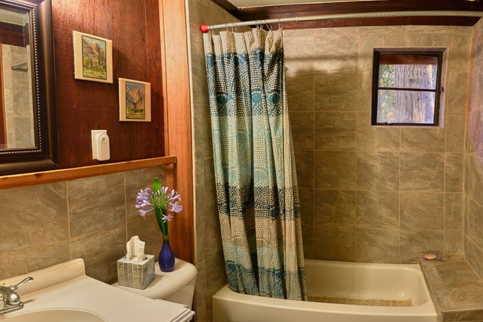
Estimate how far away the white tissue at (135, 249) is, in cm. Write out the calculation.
Edges: (136, 235), (136, 261)
Actual span ≈ 11.2 cm
Span in the image = 261 − 235 = 26 px
Focal length ≈ 390 px
Depth = focal length × actual span / span in the image = 390 × 11.2 / 26 = 168.0 cm
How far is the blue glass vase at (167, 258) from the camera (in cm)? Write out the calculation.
Edges: (166, 239), (166, 272)
Actual span ≈ 15.9 cm
Span in the image = 272 − 239 = 33 px
Depth = focal length × actual span / span in the image = 390 × 15.9 / 33 = 187.9 cm
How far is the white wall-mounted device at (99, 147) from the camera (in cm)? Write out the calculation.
Edges: (99, 129), (101, 161)
Actual span ≈ 13.8 cm
Span in the image = √((101 − 99)² + (161 − 129)²) = 32 px
Depth = focal length × actual span / span in the image = 390 × 13.8 / 32 = 168.2 cm
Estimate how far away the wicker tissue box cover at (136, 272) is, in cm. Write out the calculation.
Edges: (116, 272), (155, 272)
Actual span ≈ 16.5 cm
Span in the image = 155 − 116 = 39 px
Depth = focal length × actual span / span in the image = 390 × 16.5 / 39 = 165.0 cm
